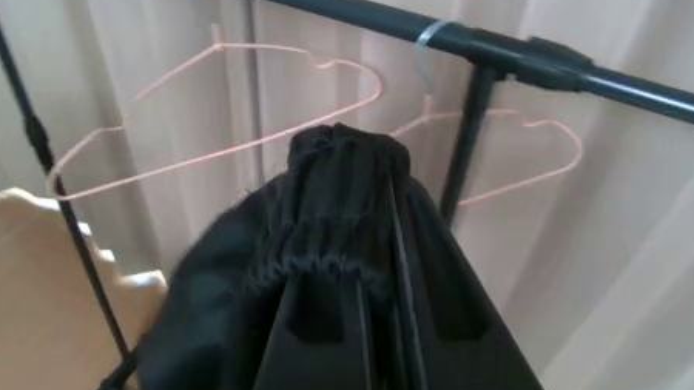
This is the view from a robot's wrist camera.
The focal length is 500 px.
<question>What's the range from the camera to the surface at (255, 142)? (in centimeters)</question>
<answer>88.0 centimeters.</answer>
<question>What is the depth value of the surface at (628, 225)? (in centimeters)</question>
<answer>69.6 centimeters.</answer>
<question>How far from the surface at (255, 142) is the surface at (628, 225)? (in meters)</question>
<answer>0.592 meters.</answer>
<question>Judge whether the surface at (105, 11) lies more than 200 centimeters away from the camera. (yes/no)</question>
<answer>No.</answer>
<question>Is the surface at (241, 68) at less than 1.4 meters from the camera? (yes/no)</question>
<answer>Yes.</answer>
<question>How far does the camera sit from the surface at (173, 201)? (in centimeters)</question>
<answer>122.0 centimeters.</answer>
